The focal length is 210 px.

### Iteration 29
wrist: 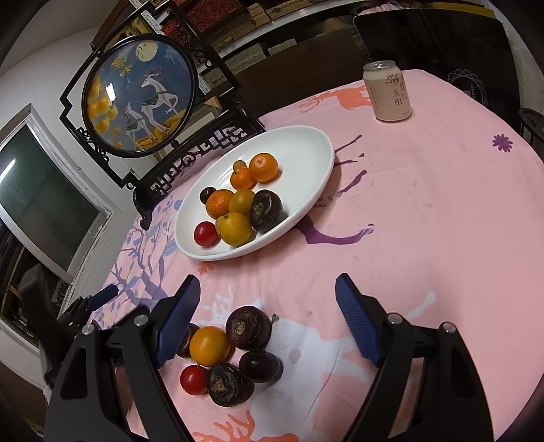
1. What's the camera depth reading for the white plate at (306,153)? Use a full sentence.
The estimated depth of the white plate at (306,153) from the camera is 285 millimetres.
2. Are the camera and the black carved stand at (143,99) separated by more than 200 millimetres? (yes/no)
Yes
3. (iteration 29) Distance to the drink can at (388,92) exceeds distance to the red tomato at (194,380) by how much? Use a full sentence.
Behind the red tomato at (194,380), at a greater camera distance, sits the drink can at (388,92), by 78 millimetres.
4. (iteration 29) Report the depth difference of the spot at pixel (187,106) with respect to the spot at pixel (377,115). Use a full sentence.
The spot at pixel (187,106) is farther from the camera than the spot at pixel (377,115) by 123 millimetres.

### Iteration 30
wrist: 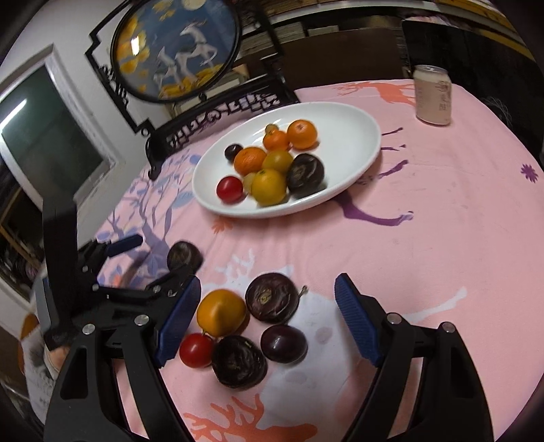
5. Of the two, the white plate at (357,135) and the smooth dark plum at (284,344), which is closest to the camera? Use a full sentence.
Depth-wise, of the white plate at (357,135) and the smooth dark plum at (284,344), the nearer is the smooth dark plum.
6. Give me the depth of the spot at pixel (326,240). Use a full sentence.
The spot at pixel (326,240) lies at roughly 178 millimetres from the camera.
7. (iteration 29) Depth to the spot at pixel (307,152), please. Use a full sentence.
The spot at pixel (307,152) sits 285 millimetres from the camera.
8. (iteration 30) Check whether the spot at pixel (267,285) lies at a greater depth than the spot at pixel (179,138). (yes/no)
No
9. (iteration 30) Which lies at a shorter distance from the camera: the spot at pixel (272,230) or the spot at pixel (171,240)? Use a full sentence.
Comparing the spot at pixel (272,230) and the spot at pixel (171,240), the smaller distance from the camera belongs to the spot at pixel (272,230).
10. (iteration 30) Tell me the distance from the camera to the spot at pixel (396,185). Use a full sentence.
The camera is separated from the spot at pixel (396,185) by 183 millimetres.
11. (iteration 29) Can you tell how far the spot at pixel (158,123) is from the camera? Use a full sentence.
The spot at pixel (158,123) lies at roughly 393 millimetres from the camera.
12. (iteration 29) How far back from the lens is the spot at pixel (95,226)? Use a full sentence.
The spot at pixel (95,226) lies at roughly 1044 millimetres from the camera.
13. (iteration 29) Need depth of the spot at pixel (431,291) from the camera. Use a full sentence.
The z-distance from the camera to the spot at pixel (431,291) is 112 millimetres.
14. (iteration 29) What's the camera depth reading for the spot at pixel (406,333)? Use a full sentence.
Relative to the camera, the spot at pixel (406,333) sits at a depth of 60 millimetres.
